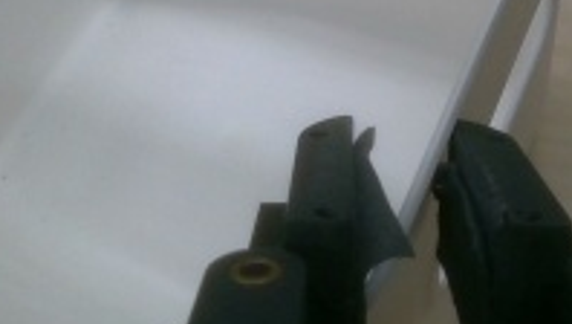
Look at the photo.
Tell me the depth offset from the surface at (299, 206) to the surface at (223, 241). 186 millimeters
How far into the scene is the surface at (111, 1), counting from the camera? 331 millimeters
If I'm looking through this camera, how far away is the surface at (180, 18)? 320 millimeters
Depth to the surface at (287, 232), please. 77 millimeters
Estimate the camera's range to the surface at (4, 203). 298 millimeters
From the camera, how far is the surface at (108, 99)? 311 millimeters
